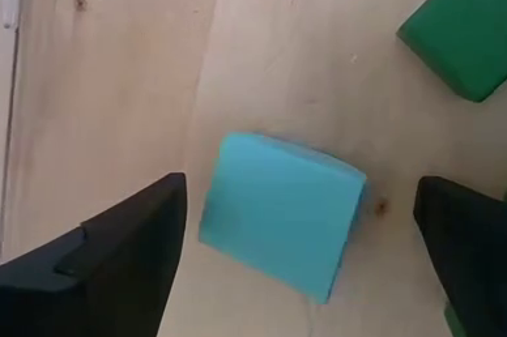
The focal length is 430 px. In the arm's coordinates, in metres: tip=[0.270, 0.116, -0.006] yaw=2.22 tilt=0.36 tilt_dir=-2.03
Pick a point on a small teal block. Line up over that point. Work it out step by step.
Small teal block: pixel (282, 213)
Going straight down, the gripper lands at: (306, 200)
Error right in the picture ~ -0.004 m
Error up in the picture ~ -0.001 m
Picture right, in the arm's axes = (cos(yaw), sin(yaw)) = (cos(2.22), sin(2.22)) = (-0.605, 0.797)
Picture up, in the arm's axes = (-sin(yaw), cos(yaw)) = (-0.797, -0.605)
Move = error right * picture right + error up * picture up = -0.004 * (-0.605, 0.797) + (-0.001) * (-0.797, -0.605) = (0.003, -0.003) m
Goal = tip + move = (0.270, 0.116) + (0.003, -0.003) = (0.273, 0.113) m
Length of the move = sqrt(0.003**2 + (-0.003)**2) = 0.004 m
Already lined up (within 0.02 m)? 0.004 < 0.02, so yes
